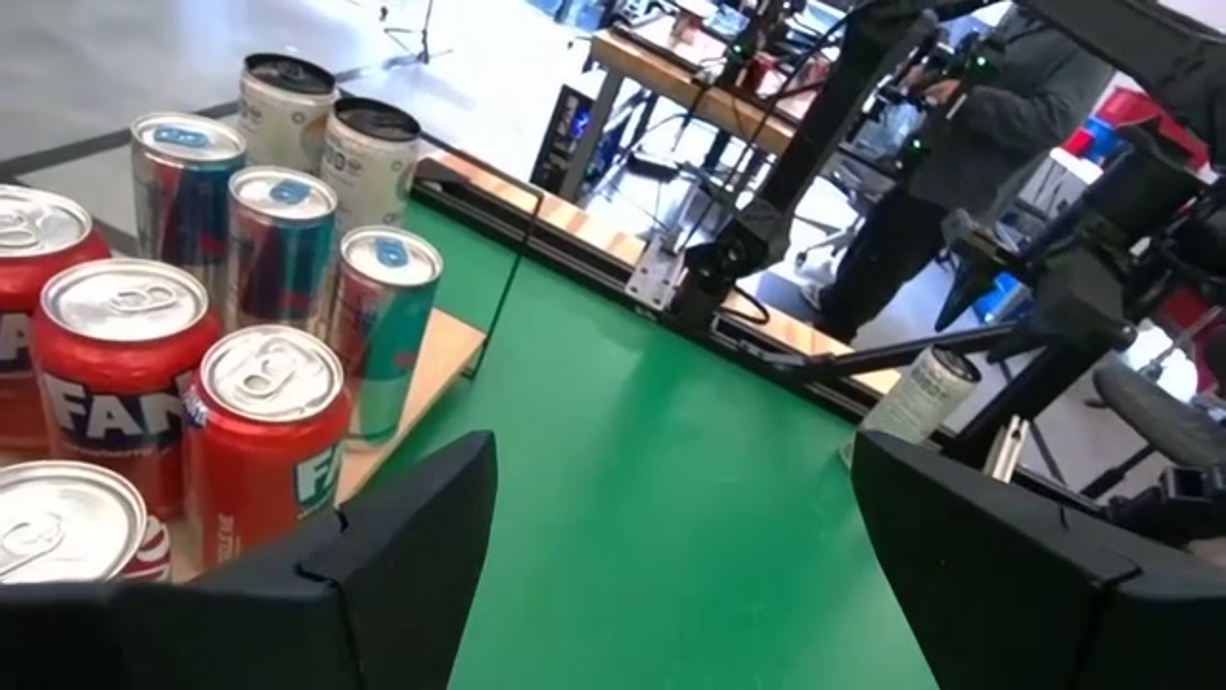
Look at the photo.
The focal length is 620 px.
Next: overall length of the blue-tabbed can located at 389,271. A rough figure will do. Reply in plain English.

The longest side of the blue-tabbed can located at 389,271 is approximately 13 centimeters.

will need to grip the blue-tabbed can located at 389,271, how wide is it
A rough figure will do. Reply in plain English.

The blue-tabbed can located at 389,271 is roughly 5 centimeters across.

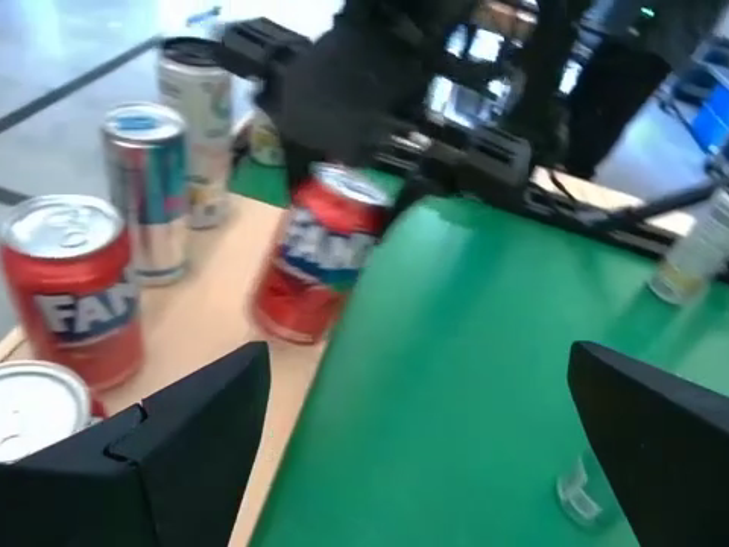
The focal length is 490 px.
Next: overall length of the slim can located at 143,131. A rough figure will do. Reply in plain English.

The longest side of the slim can located at 143,131 is approximately 14 centimeters.

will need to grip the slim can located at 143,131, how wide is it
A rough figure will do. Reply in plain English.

The slim can located at 143,131 is roughly 5 centimeters across.

